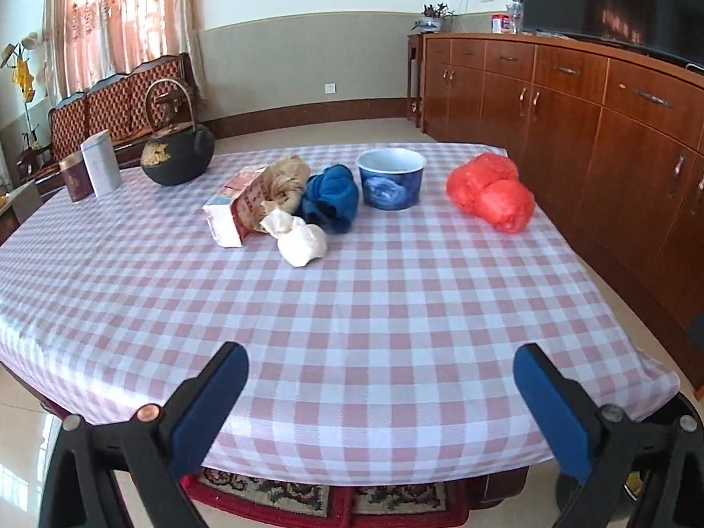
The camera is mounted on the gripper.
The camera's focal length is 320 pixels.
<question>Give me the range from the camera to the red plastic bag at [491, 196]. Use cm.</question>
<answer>Approximately 31.4 centimetres.</answer>
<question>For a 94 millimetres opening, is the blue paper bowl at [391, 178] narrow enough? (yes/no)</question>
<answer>yes</answer>
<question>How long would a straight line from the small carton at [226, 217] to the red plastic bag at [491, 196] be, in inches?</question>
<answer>It's about 10.8 inches.</answer>
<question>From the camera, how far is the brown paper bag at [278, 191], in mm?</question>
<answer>The camera is 369 millimetres from the brown paper bag at [278, 191].</answer>
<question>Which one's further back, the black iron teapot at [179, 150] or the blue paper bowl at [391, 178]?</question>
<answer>The black iron teapot is further away.</answer>
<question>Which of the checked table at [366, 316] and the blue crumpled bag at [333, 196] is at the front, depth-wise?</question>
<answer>The checked table, it seems.</answer>
